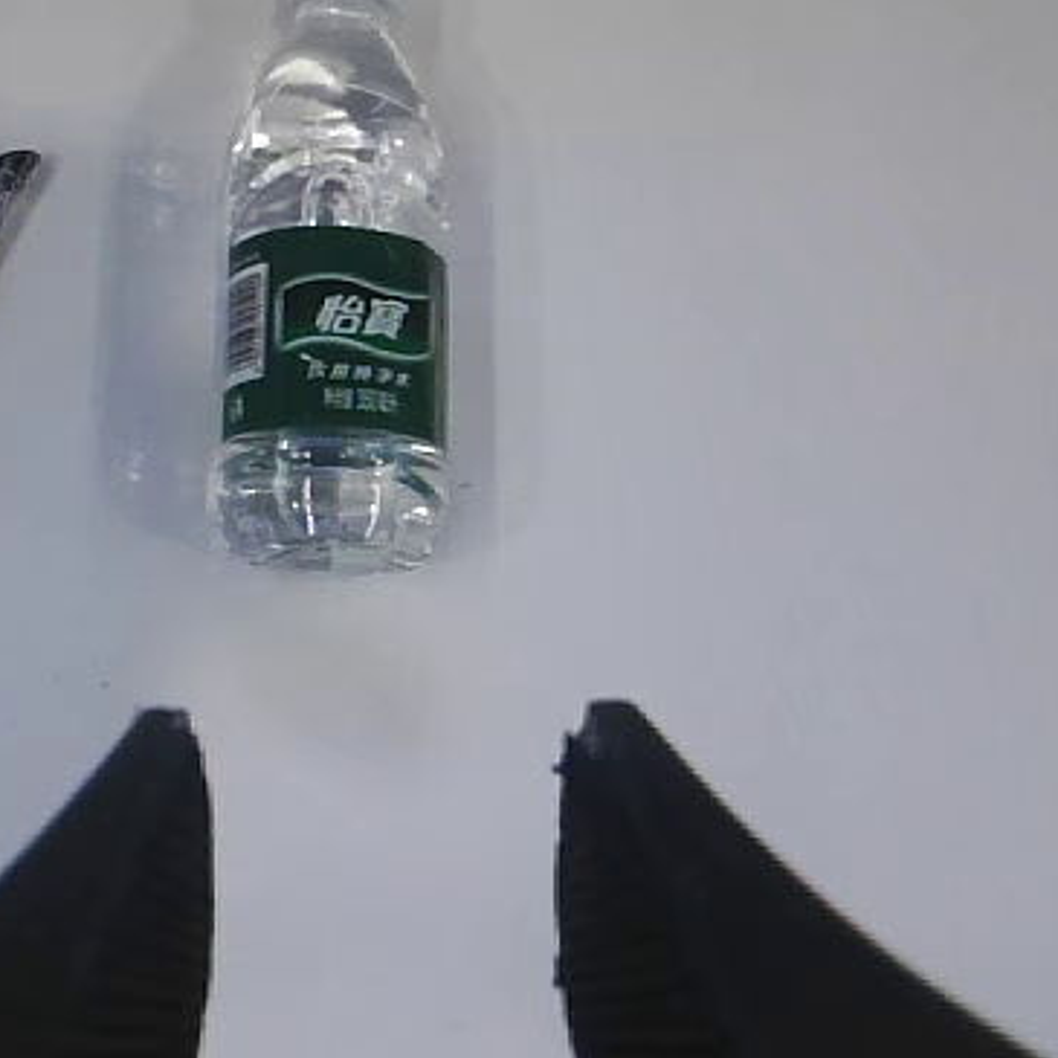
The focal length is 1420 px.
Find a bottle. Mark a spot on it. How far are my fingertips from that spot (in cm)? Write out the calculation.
Where the fingertips would meet: at (381, 749), depth ~ 12.1 cm
Bottle: at (334, 395), depth ~ 35.3 cm
Ahead = object depth - fingertip depth = 35.3 - 12.1 = 23.2 cm
Right of the fingertips ~ -1.4 cm
Down from the fingertips ~ -3.9 cm
Distance = sqrt(ahead**2 + right**2 + down**2) = sqrt(23.2**2 + (-1.4)**2 + (-3.9)**2) = 23.6 cm
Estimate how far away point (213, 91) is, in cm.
43.3
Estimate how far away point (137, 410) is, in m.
0.408
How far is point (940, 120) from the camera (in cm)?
45.2
